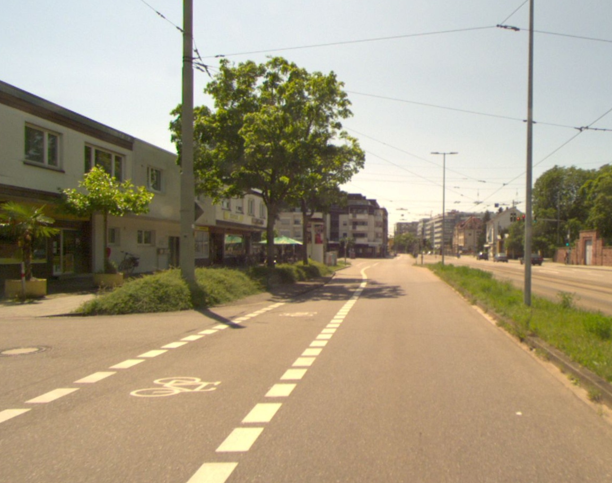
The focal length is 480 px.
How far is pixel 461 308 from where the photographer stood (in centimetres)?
1268

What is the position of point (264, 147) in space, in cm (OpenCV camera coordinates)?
(-147, -401, 2175)

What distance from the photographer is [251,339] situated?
9.90 m

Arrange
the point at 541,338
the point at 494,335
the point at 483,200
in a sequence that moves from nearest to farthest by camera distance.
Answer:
the point at 541,338 < the point at 494,335 < the point at 483,200

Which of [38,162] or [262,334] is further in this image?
[38,162]

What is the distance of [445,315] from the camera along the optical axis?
1154 centimetres

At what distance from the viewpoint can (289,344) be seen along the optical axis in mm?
9143

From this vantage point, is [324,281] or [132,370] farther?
[324,281]

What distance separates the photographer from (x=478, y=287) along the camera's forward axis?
1681 centimetres

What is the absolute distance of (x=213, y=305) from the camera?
14967 mm

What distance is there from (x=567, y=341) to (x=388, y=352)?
9.47 feet

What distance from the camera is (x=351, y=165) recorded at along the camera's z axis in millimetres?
23608

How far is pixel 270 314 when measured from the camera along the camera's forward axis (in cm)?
1390

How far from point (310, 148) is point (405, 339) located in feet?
43.0

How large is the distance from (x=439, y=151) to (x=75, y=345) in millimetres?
36347

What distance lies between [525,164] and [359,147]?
14.5 m

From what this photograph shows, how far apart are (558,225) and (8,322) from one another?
69.2 m

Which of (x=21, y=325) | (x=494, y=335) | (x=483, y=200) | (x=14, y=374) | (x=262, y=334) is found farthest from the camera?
(x=483, y=200)

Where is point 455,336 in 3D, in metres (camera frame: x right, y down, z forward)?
(2.86, 1.78, 8.60)

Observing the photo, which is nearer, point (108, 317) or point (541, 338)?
point (541, 338)

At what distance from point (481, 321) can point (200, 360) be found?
6.07 meters

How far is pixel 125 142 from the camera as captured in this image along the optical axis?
82.3 ft

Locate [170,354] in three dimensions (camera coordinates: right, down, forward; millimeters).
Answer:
(-2093, 1882, 8539)
